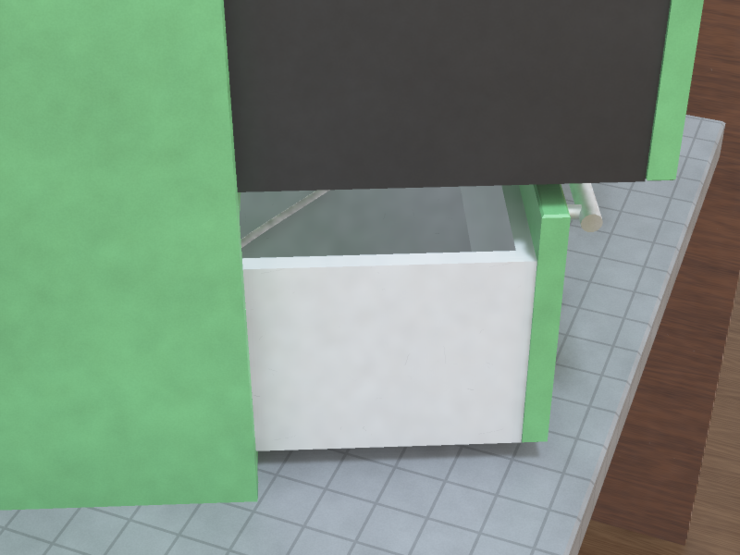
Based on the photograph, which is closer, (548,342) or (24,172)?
(24,172)

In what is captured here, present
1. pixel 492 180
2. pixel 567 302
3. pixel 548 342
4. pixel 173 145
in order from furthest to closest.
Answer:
pixel 567 302, pixel 548 342, pixel 492 180, pixel 173 145

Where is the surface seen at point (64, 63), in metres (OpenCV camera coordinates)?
(-0.111, -0.077, 0.496)

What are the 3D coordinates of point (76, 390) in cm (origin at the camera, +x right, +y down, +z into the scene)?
(-12.6, 4.9, 59.0)

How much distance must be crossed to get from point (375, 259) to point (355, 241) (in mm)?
189

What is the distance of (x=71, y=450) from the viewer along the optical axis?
2.003 ft

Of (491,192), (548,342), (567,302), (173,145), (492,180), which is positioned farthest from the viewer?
(567,302)

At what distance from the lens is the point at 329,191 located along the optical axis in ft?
2.675

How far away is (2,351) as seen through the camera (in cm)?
57.5

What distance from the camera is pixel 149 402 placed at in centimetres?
59.6

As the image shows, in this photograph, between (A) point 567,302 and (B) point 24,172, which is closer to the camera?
(B) point 24,172

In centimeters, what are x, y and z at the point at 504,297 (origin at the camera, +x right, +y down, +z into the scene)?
(5.8, 0.9, 59.5)

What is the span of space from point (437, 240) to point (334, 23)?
0.908 ft

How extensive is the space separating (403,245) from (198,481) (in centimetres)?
20.8

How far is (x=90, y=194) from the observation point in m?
0.530

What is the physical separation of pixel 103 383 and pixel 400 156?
162 mm

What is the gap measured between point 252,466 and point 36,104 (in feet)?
0.663

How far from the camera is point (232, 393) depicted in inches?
23.40

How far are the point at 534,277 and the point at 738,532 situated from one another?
1149mm

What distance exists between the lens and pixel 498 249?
651 millimetres

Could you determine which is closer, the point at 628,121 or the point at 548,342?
the point at 628,121

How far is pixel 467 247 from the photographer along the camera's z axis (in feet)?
2.526

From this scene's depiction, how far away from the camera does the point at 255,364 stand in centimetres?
61.2
